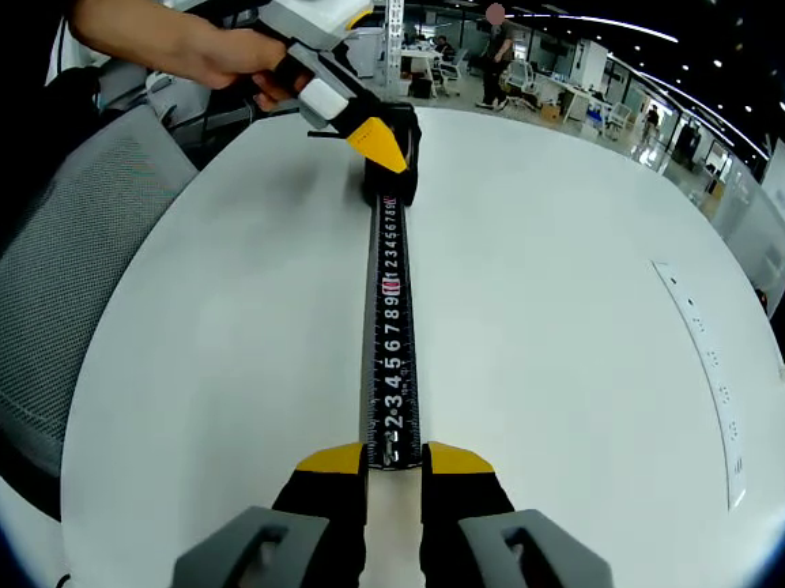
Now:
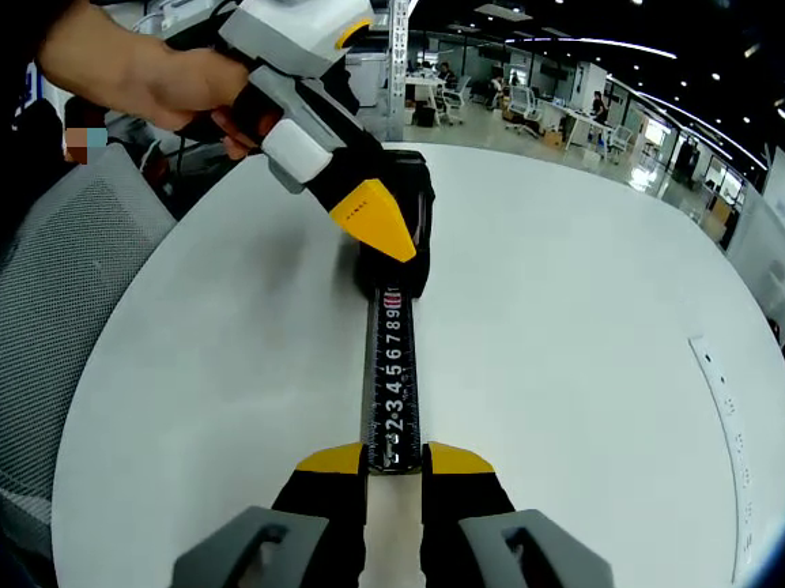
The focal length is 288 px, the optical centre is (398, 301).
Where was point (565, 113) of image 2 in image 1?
[563, 88]
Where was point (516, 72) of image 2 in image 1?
[514, 47]
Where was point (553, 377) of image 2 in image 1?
[521, 267]
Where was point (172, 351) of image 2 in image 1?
[223, 255]
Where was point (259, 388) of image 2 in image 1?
[302, 269]
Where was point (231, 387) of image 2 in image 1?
[279, 270]
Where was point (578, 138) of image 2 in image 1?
[576, 112]
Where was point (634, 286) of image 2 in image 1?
[598, 222]
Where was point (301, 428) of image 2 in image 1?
[336, 290]
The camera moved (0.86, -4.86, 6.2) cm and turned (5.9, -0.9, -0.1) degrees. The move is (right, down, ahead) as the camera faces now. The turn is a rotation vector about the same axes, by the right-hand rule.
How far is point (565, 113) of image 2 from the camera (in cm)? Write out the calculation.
In image 1: (563, 88)
Lens distortion: too large to triangulate
Estimated depth ≈ 286.8 cm
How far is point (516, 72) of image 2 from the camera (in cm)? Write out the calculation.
In image 1: (514, 47)
Lens distortion: too large to triangulate
Estimated depth ≈ 360.8 cm
